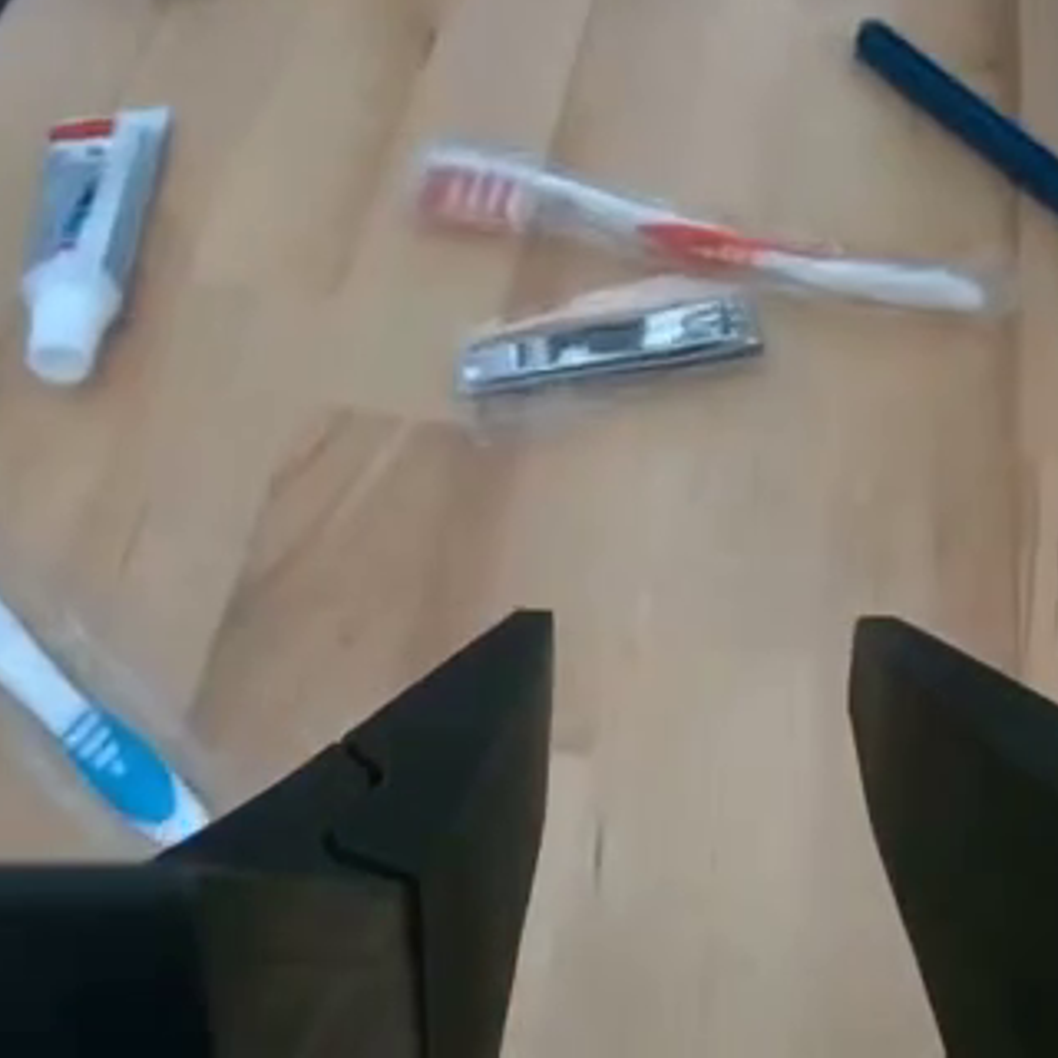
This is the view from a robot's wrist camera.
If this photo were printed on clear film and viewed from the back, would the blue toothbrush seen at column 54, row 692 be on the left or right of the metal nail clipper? right
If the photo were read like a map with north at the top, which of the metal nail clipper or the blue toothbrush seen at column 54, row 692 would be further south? the blue toothbrush
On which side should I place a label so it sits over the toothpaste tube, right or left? left
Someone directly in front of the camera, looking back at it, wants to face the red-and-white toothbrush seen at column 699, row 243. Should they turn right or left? left
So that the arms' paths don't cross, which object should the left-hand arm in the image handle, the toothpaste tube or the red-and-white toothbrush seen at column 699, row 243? the toothpaste tube
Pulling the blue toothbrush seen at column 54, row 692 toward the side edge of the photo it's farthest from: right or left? right
